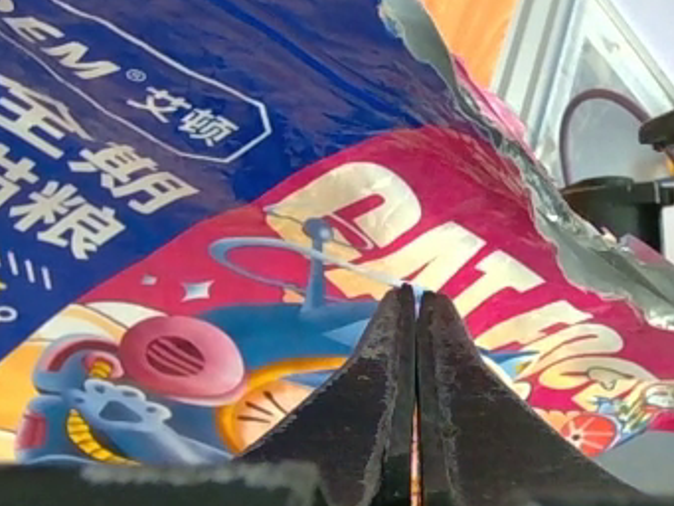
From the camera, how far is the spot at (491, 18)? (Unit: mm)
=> 629
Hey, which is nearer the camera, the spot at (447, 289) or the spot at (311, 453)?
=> spot at (311, 453)
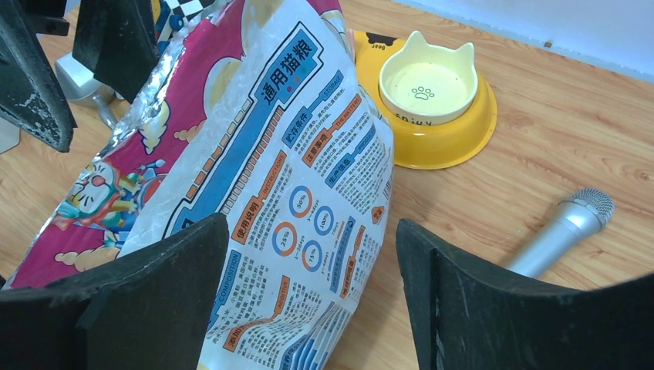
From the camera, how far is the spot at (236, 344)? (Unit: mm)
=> 221
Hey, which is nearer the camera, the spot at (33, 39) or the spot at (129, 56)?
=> spot at (33, 39)
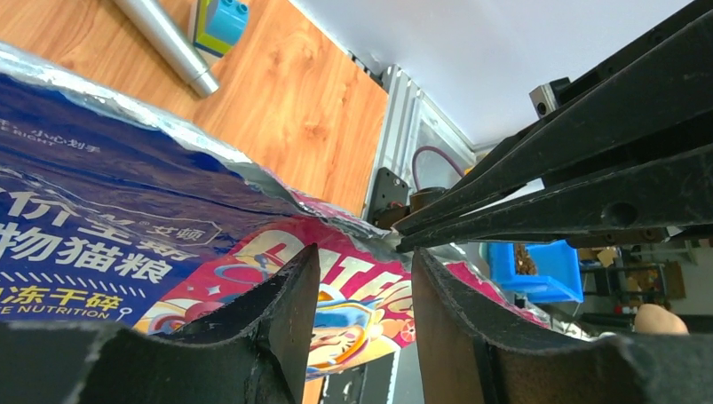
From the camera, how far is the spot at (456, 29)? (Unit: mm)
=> 611
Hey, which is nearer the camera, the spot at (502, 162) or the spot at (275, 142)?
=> spot at (502, 162)
